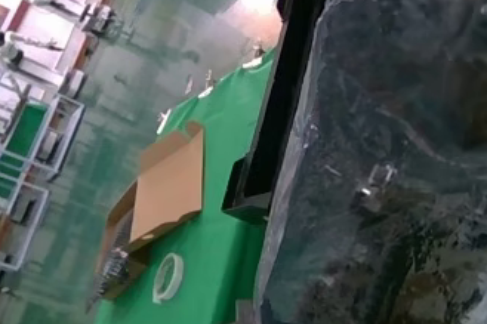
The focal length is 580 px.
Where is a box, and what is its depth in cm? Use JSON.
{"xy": [165, 197], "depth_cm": 120.7}
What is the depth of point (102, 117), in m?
5.949
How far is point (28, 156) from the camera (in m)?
6.412
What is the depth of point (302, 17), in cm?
70.1
